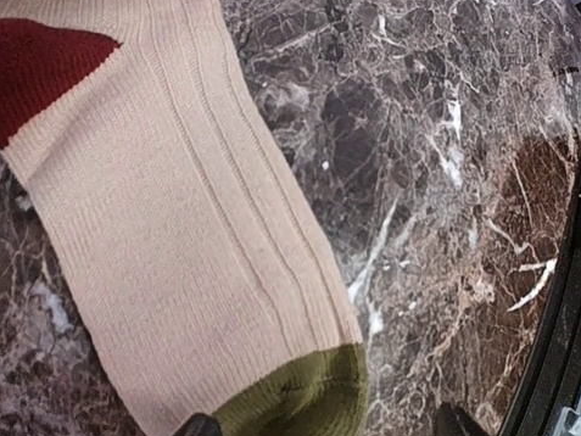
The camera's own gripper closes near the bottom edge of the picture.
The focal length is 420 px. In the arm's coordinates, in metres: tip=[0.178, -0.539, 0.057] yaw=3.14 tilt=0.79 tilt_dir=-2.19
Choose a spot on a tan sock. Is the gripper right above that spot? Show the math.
Tan sock: at (100, 74)
Where the gripper would land: (275, 400)
Gap right in the image ≈ -0.057 m
Gap up in the image ≈ 0.095 m
Image right, in the arm's axes = (cos(yaw), sin(yaw)) = (cos(3.14), sin(3.14)) = (-1.000, 0.002)
Image up, in the arm's axes = (-sin(yaw), cos(yaw)) = (-0.002, -1.000)
Move = gap right × image right + gap up × image up = -0.057 × (-1.000, 0.002) + 0.095 × (-0.002, -1.000) = (0.057, -0.095) m
New position = tip + move = (0.178, -0.539) + (0.057, -0.095) = (0.235, -0.634) m
Length of the move = √(0.057² + (-0.095)²) = 0.111 m
Lined up (within 0.02 m)? 0.111 ≥ 0.02, so no
